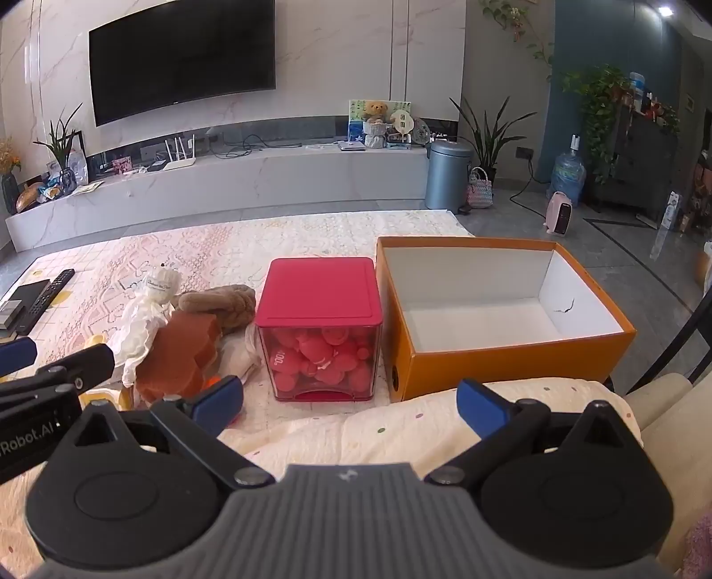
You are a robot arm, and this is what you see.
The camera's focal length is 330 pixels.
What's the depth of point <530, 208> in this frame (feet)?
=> Approximately 6.5 feet.
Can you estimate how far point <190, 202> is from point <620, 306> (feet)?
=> Close to 7.7 feet.
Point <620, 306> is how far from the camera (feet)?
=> About 3.9 feet.
